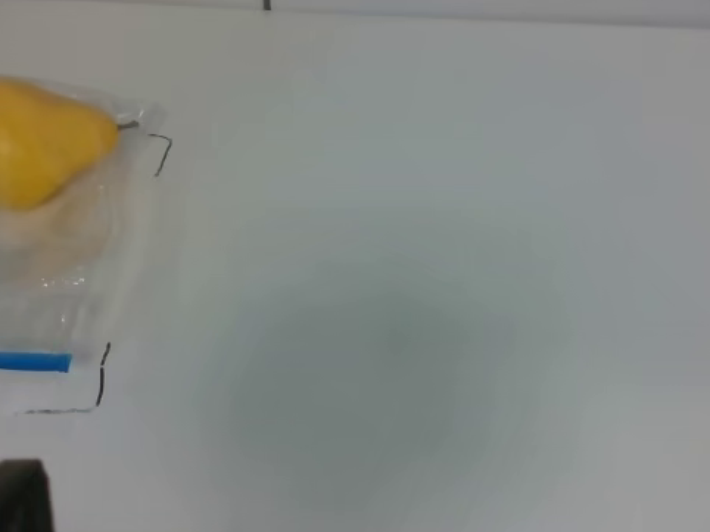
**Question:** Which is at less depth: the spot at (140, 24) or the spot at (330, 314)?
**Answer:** spot at (330, 314)

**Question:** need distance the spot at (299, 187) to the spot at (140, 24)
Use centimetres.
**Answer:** 21.4

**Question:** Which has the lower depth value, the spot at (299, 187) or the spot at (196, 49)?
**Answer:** spot at (299, 187)

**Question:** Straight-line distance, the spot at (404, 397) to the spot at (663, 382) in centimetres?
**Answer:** 13.8

